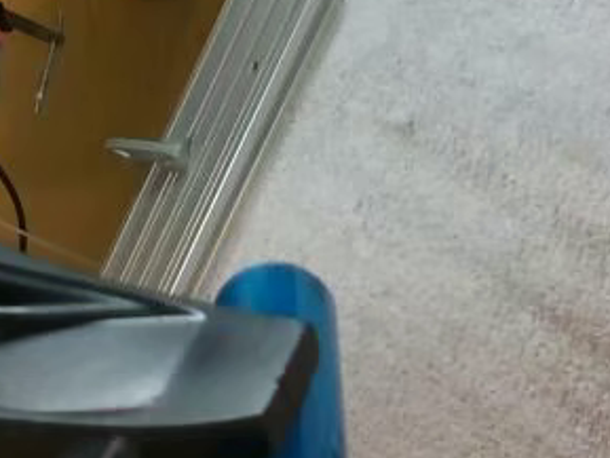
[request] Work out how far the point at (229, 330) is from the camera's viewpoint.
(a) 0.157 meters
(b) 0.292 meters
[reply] a
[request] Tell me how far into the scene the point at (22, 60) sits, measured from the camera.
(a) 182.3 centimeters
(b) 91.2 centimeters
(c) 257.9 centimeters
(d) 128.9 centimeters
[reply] c
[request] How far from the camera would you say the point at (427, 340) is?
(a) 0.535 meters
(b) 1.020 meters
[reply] a
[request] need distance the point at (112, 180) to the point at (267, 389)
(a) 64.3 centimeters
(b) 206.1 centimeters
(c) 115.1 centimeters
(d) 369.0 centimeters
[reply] b
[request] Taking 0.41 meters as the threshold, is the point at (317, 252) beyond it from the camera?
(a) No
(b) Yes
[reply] b
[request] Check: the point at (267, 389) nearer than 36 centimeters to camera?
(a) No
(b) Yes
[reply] b
